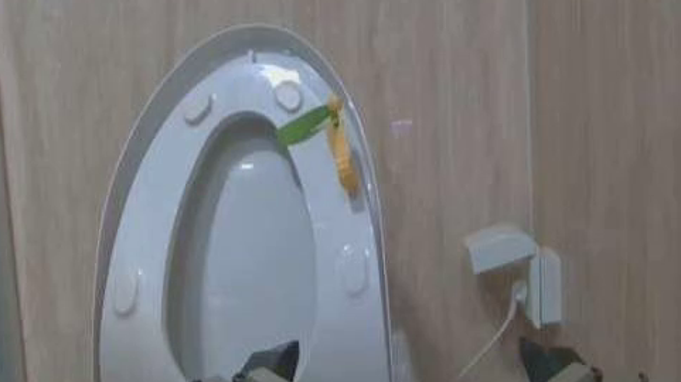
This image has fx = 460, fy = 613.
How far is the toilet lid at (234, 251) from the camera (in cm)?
60.1
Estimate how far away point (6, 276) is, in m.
0.930
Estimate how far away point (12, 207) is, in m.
0.938
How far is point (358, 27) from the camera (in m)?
0.921
